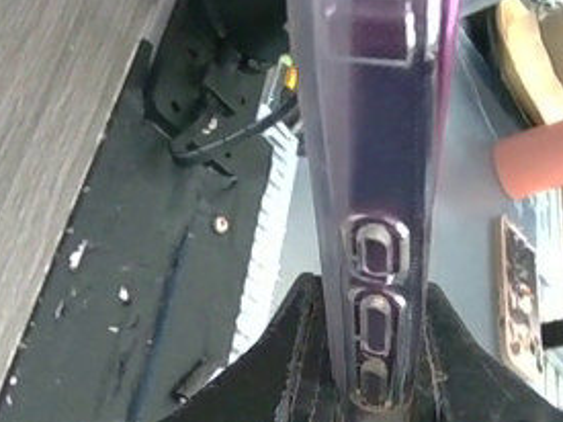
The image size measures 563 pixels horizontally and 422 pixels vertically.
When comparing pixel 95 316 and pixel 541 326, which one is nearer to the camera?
pixel 95 316

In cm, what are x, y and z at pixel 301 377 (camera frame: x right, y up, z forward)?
(0.3, -2.0, 9.6)

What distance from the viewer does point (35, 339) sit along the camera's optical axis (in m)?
0.331

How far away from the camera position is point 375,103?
8.1 centimetres

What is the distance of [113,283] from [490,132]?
0.534 metres

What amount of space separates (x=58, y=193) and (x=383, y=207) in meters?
0.288

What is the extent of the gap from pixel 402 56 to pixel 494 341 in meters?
0.636

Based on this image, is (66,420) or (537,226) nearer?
(66,420)

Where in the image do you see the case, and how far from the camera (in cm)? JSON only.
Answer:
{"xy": [381, 5], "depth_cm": 7.4}

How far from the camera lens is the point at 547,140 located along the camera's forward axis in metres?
0.754

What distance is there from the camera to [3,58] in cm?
35.5

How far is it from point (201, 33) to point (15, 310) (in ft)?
0.643

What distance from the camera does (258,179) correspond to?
0.471m

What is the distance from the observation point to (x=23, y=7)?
371mm

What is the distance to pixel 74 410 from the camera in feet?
1.101

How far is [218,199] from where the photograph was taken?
1.434ft

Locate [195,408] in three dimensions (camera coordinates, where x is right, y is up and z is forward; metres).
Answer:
(-0.009, -0.020, 0.086)

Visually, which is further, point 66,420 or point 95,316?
point 95,316
